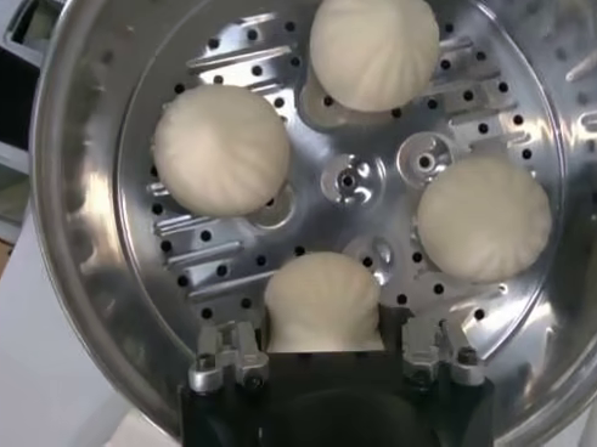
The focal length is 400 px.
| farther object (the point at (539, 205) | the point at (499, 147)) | The point at (499, 147) |
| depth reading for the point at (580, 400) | 7 in |
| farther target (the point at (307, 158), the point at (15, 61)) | The point at (15, 61) |
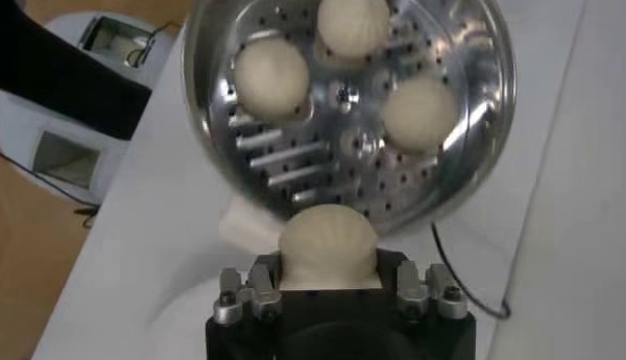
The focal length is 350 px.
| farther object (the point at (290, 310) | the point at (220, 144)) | The point at (220, 144) |
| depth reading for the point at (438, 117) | 13 in |
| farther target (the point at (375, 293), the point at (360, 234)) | The point at (360, 234) |
